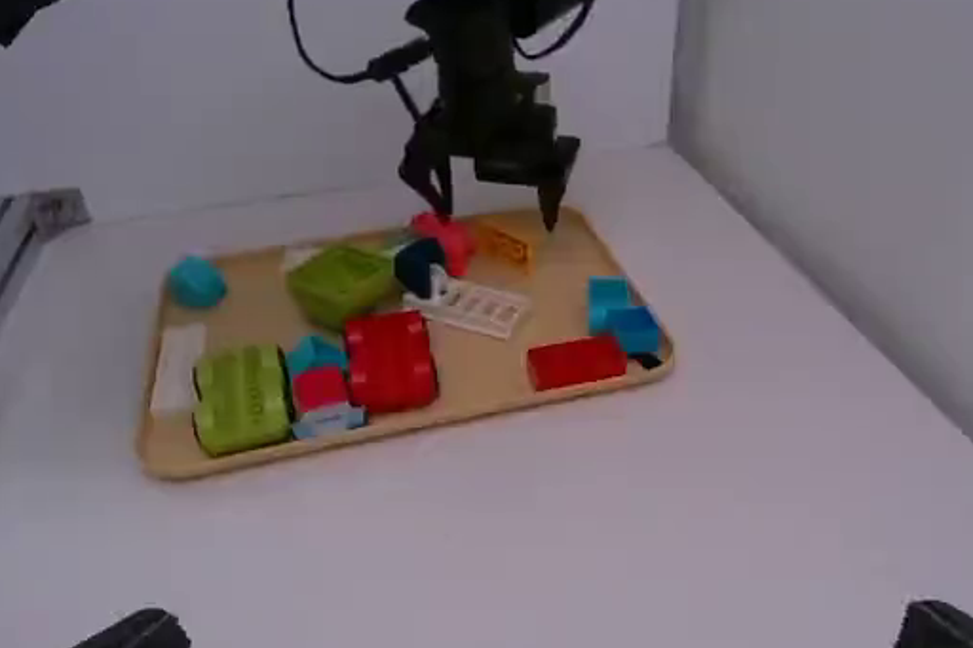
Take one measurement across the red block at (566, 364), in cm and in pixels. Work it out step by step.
True size ≈ 6.9 cm
Opposite edges: (528, 372), (623, 354)
Size in the image = sqrt((623 - 528)^2 + (372 - 354)^2) = 97 px
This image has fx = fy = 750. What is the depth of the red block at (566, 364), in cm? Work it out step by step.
Depth = focal length * true size / size in the image = 750 * 6.9 / 97 = 53.4 cm
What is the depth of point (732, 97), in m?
0.74
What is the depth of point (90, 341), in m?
0.59
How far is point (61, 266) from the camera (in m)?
0.68
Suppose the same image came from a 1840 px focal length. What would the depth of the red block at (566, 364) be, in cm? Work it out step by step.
Depth = focal length * true size / size in the image = 1840 * 6.9 / 97 = 130.9 cm
